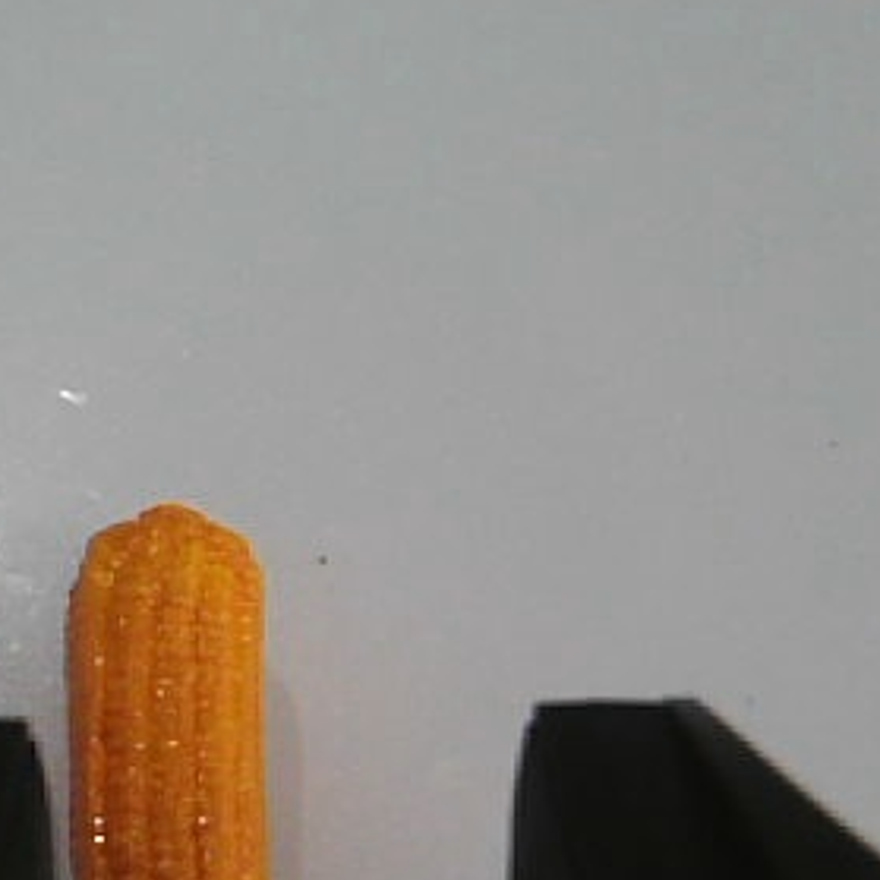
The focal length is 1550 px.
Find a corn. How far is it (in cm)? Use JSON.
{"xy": [171, 588], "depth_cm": 35.0}
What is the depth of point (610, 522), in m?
0.410
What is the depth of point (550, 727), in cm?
11.2
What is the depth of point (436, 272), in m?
0.461
